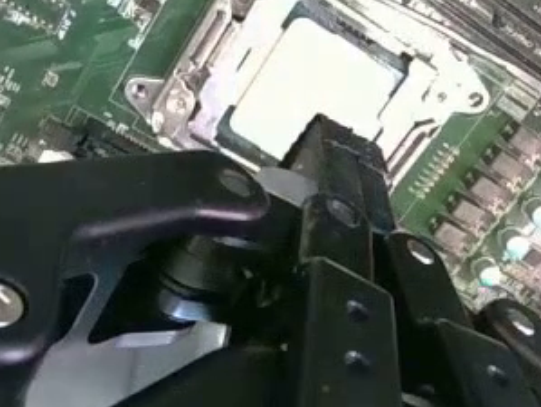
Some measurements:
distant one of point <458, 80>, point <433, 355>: point <458, 80>
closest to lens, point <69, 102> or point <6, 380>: point <6, 380>
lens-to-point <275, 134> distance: 23 cm
